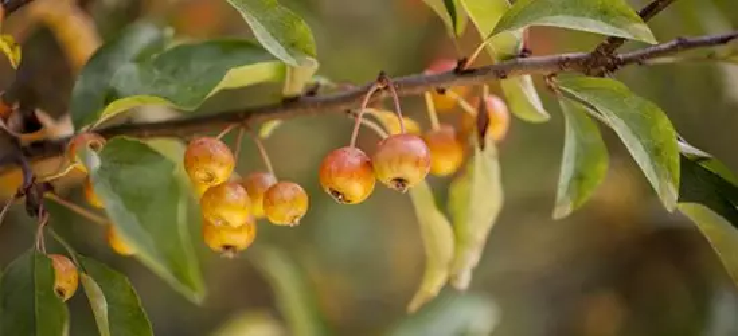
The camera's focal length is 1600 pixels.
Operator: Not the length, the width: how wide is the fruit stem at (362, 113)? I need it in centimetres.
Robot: 0.1 cm.
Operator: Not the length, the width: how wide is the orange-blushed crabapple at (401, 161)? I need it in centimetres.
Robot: 1.3 cm.
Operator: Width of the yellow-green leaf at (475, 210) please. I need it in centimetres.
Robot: 1.3 cm.
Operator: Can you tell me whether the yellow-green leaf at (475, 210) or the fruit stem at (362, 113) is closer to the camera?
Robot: The fruit stem.
